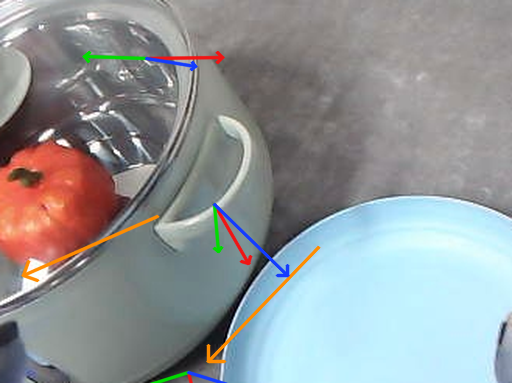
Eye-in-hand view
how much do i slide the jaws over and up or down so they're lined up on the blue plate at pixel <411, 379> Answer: 3in to the right, 6in down
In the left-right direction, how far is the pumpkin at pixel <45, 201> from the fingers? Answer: 5in to the left
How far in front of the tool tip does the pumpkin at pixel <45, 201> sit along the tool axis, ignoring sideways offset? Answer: 10in
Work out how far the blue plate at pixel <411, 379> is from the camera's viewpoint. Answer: 15in
